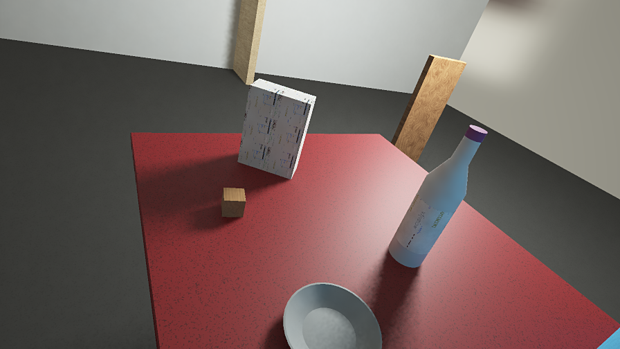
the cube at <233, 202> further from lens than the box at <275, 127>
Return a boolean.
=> false
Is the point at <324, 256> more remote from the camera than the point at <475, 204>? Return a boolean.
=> false
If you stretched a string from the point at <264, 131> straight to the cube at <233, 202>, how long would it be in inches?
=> 8.4 inches or so.
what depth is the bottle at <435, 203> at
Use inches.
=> 22.3 inches.
